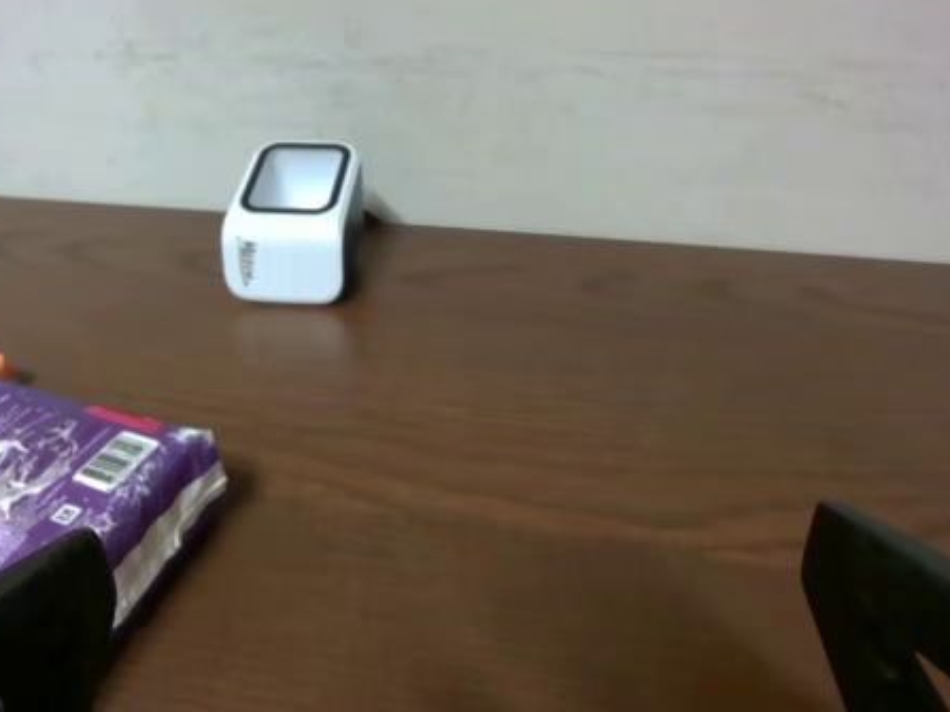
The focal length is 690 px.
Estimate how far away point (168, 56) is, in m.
0.588
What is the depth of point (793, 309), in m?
0.490
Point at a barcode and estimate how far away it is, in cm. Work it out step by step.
Position in the image: (109, 468)
Opposite edges: (91, 485), (140, 436)
Apparent span = sqrt((140 - 91)^2 + (485 - 436)^2) = 69 px
Physical span: about 2.7 cm
Distance = focal length * physical span / apparent span = 690 * 2.7 / 69 = 27.0 cm
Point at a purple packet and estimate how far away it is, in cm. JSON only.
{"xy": [32, 466], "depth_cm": 26.6}
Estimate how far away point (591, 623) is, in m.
0.275
